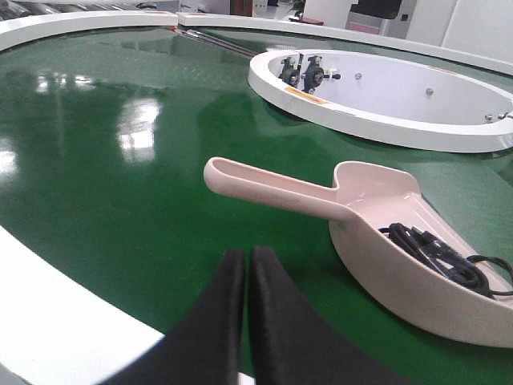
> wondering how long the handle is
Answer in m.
~0.122 m
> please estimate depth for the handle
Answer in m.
~0.277 m
